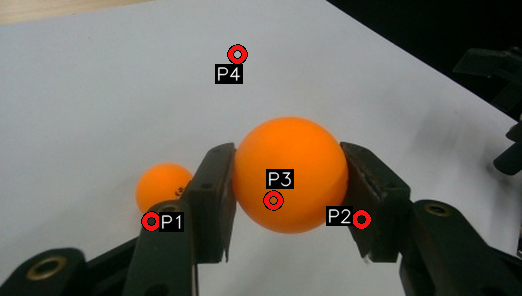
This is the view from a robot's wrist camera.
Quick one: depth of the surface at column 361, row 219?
3.0 inches
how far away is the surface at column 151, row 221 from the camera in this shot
2.5 inches
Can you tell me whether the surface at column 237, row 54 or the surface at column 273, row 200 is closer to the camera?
the surface at column 273, row 200
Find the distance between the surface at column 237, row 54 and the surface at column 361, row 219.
11.6 inches
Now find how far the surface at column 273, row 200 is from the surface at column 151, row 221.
1.2 inches
